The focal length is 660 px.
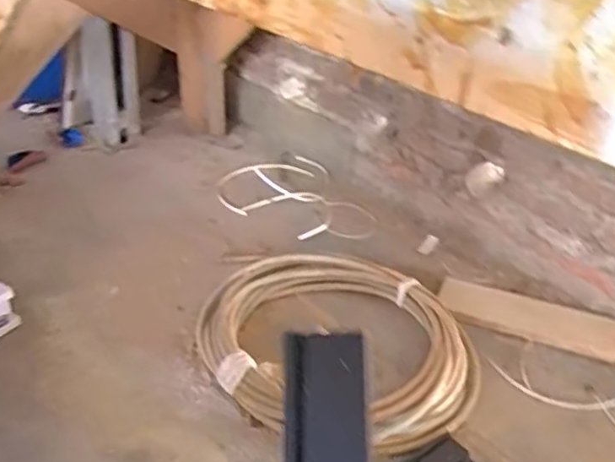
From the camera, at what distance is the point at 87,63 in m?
1.59

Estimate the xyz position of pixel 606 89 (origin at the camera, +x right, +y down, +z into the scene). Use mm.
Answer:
(153, -73, 336)

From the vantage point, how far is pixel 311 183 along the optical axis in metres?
1.64

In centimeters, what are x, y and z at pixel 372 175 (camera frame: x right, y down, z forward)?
(15.0, -12.8, 151.2)

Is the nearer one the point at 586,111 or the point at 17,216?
the point at 586,111

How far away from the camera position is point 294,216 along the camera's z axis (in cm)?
147.5

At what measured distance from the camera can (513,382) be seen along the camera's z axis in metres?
1.06

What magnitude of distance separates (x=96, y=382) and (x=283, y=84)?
0.94 meters

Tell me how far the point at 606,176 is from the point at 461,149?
0.31 meters

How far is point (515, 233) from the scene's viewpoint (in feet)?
4.31

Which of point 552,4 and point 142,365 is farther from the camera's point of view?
point 142,365

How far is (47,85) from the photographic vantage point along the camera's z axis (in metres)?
1.61

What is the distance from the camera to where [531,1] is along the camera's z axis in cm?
34.9

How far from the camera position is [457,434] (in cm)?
97.9

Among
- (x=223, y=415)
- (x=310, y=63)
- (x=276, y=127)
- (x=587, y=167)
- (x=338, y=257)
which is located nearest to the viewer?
(x=223, y=415)

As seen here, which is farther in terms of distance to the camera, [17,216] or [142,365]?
[17,216]

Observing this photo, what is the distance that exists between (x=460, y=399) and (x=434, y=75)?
2.345 feet

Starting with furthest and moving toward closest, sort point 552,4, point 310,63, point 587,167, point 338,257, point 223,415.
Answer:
point 310,63 > point 338,257 > point 587,167 > point 223,415 > point 552,4

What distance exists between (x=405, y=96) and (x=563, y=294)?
561mm

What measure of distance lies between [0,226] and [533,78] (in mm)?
1244

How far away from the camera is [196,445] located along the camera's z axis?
3.100 feet

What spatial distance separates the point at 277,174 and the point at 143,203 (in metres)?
0.34

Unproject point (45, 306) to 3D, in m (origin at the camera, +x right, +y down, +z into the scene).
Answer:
(-0.464, 0.133, 1.165)
